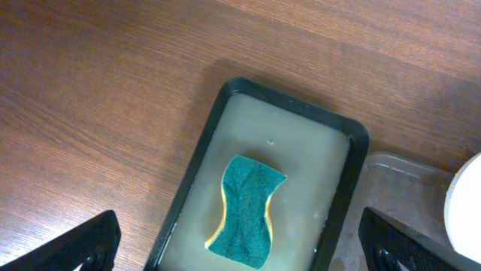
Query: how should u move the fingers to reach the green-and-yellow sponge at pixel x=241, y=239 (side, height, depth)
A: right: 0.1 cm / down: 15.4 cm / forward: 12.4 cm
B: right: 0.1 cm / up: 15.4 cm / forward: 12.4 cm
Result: A
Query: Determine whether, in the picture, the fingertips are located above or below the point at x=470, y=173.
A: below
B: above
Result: A
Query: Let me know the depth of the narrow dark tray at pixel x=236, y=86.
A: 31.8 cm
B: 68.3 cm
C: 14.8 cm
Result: A
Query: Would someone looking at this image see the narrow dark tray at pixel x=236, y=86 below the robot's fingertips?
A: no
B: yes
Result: A
